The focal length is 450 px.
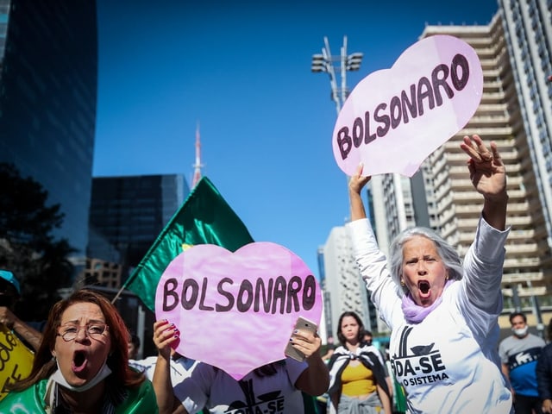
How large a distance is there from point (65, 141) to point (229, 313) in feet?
204

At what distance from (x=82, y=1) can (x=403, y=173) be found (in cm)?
8252

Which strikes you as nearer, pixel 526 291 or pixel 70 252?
pixel 70 252

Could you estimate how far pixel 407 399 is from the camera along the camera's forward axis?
6.72ft

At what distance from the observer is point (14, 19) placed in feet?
153

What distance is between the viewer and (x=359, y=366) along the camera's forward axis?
4.79m

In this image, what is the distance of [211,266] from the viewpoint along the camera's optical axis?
2.66 m

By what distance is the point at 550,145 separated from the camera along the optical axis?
142ft

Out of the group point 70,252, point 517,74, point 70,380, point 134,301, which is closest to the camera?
point 70,380

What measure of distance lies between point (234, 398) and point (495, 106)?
6733 cm

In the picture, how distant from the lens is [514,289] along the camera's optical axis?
38.7ft

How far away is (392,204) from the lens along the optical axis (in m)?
77.1

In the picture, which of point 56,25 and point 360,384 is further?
point 56,25

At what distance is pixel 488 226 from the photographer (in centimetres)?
170

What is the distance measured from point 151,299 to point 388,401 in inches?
103

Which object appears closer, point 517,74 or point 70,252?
point 70,252

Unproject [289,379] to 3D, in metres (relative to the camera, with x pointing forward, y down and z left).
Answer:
(2.58, 0.98, -0.08)

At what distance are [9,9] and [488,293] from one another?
2206 inches

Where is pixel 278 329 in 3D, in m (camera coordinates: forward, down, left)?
(2.50, 0.68, -0.01)

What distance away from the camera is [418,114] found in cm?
241

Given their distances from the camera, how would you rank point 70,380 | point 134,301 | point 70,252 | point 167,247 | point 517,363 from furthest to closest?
point 70,252 → point 134,301 → point 517,363 → point 167,247 → point 70,380

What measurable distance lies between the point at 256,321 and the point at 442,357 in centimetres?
104

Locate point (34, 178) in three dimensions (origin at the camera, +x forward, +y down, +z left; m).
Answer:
(47.25, -3.01, 25.16)
